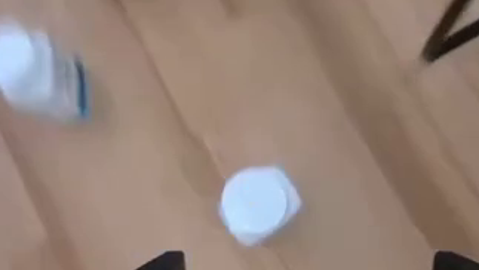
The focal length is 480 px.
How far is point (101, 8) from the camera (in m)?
0.398
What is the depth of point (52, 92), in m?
0.335
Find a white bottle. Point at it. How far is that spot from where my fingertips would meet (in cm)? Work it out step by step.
Where the fingertips would meet: pixel (316, 269), depth: about 10.9 cm
White bottle: pixel (37, 73), depth: about 31.7 cm
Ahead = object depth - fingertip depth = 31.7 - 10.9 = 20.8 cm
Right of the fingertips: about -16.3 cm
Down from the fingertips: about -9.3 cm
Total distance = sqrt(ahead^2 + right^2 + down^2) = sqrt(20.8^2 + (-16.3)^2 + (-9.3)^2) = 28.0 cm
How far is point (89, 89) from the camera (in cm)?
39.0
